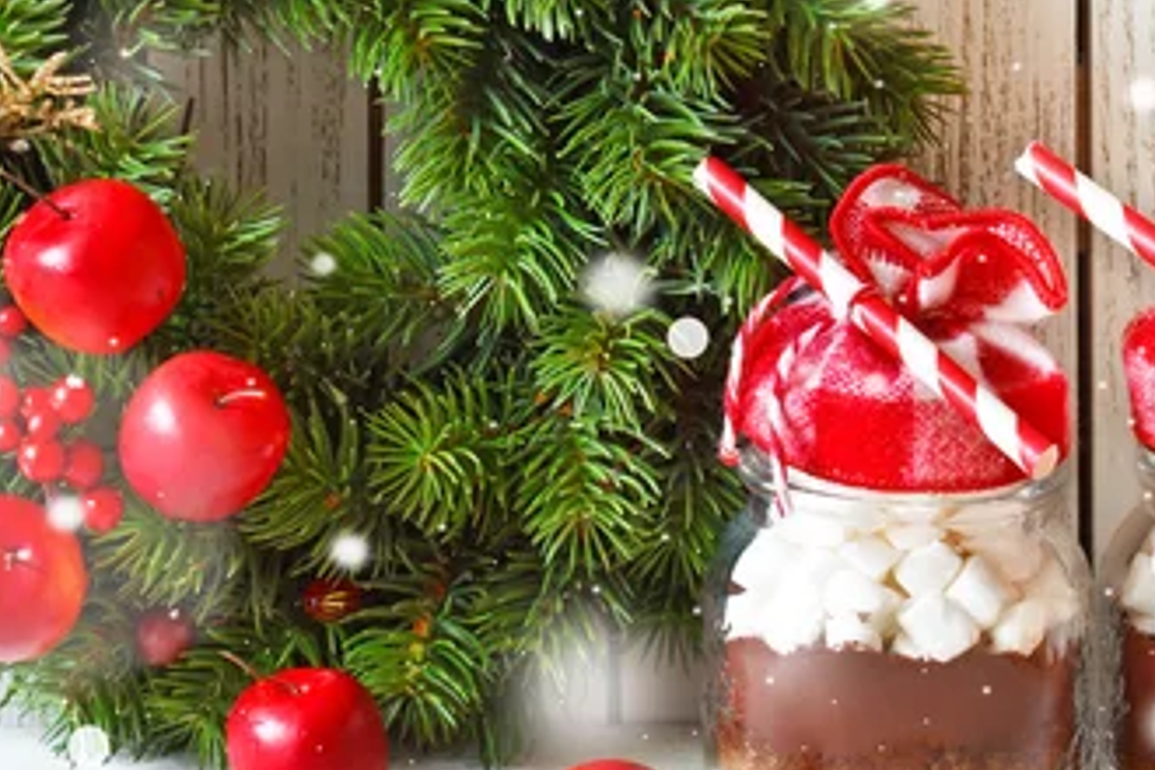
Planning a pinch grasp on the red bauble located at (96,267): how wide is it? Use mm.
35 mm
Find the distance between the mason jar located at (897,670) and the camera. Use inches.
27.1 in
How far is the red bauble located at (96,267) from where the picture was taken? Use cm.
68.7 cm
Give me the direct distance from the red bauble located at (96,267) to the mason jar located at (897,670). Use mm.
175 mm
